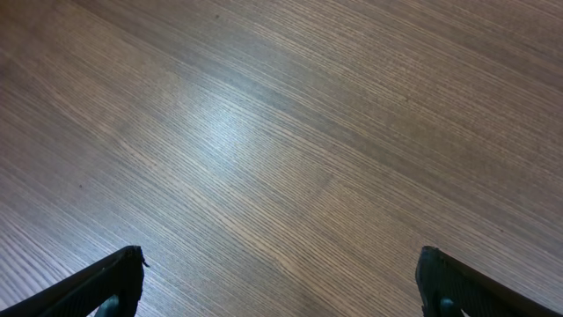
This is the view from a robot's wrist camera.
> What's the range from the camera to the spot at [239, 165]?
283 millimeters
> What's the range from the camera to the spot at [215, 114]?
292 millimeters
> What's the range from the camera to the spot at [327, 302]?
258 millimeters
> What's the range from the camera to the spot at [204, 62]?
302 millimeters
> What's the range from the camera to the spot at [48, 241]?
287 millimeters
